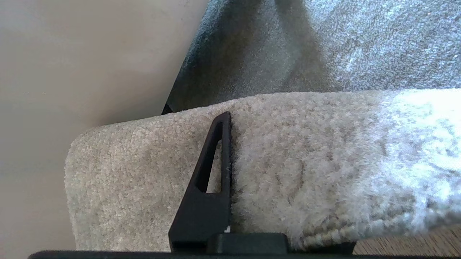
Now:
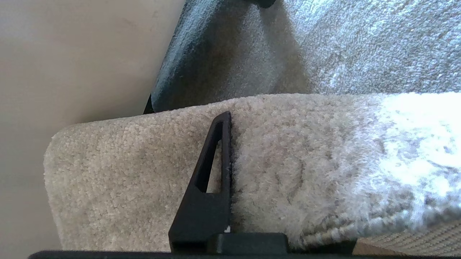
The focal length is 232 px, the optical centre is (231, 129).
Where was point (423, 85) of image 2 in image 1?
[438, 66]
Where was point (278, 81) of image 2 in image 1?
[295, 67]
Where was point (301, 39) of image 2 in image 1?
[317, 25]
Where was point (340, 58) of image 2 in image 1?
[356, 43]
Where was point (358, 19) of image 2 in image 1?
[375, 5]
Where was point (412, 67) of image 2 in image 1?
[428, 50]
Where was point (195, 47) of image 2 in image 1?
[209, 37]
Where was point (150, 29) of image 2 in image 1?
[180, 18]
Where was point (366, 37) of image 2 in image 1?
[383, 22]
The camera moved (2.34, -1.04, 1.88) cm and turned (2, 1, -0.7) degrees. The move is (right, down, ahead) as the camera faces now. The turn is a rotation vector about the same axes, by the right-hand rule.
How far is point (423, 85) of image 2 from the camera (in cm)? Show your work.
In image 1: (438, 66)
Lens distortion: small
Corrected for the turn = (438, 66) rotated by (-2, -1, 0.7) degrees = (430, 78)
Shift in x = 430 − 423 = 7 px, too small to triangulate
Depth by eye ≈ 21.1 cm
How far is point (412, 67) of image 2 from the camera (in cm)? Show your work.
In image 1: (428, 50)
Lens distortion: small
Corrected for the turn = (428, 50) rotated by (-2, -1, 0.7) degrees = (420, 62)
Shift in x = 420 − 412 = 8 px, too small to triangulate
Depth by eye ≈ 21.8 cm
